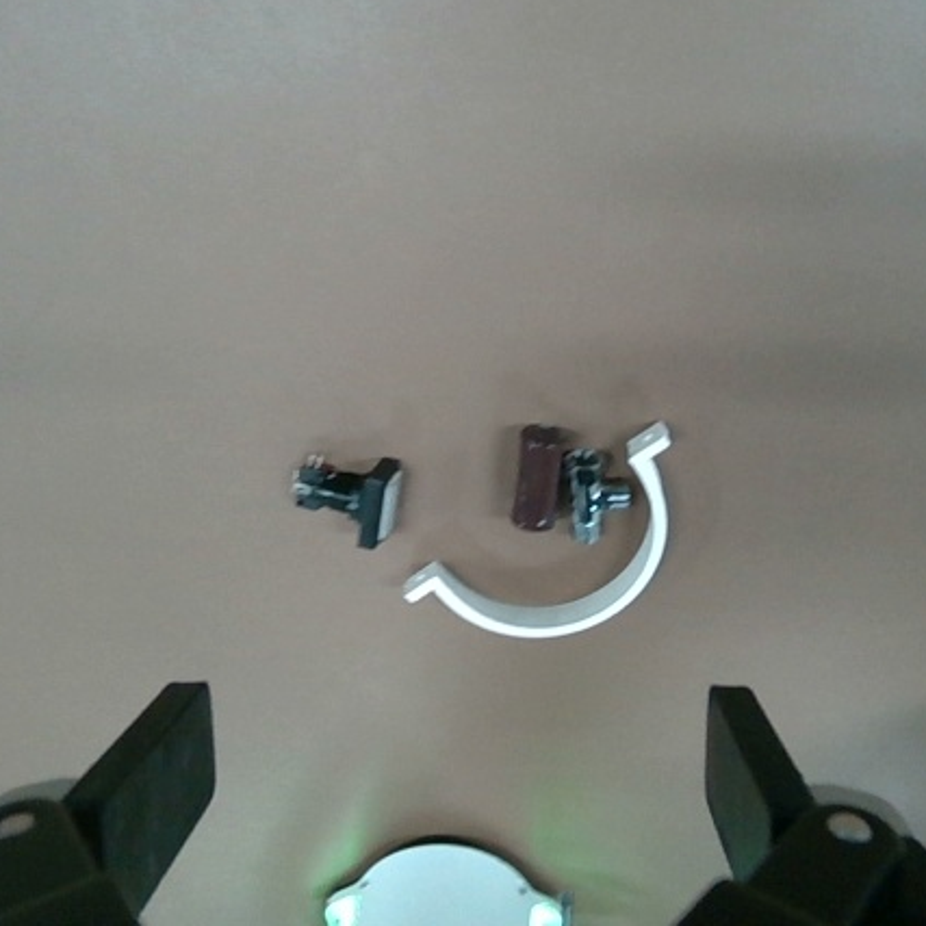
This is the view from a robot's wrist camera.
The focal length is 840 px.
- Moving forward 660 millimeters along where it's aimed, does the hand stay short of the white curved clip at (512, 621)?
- no
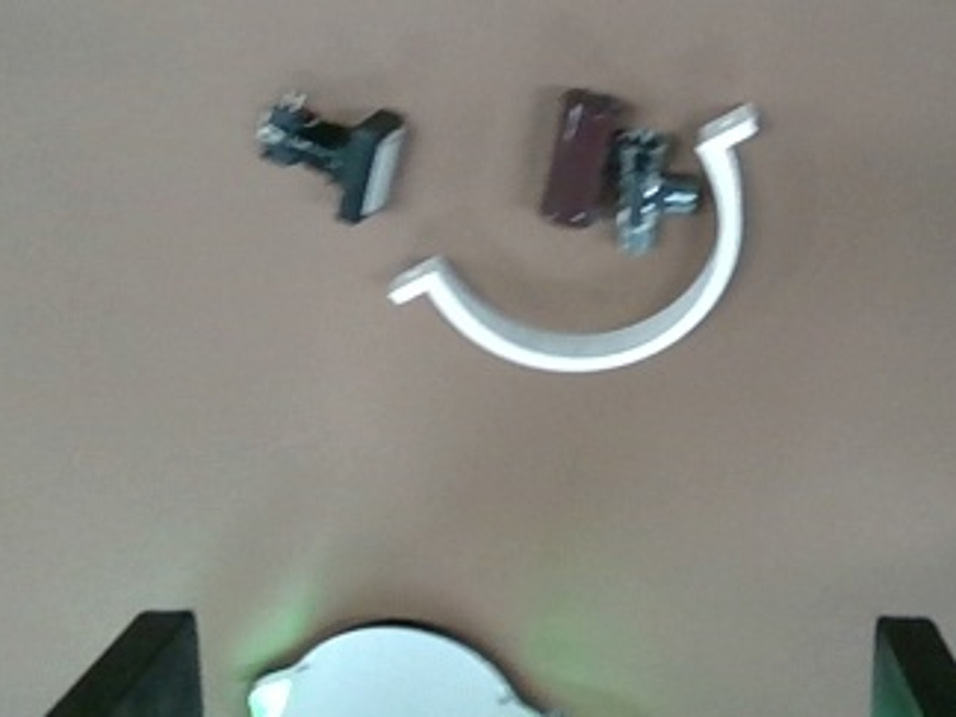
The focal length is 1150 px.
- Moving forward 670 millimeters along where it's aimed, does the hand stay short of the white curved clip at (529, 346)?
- no
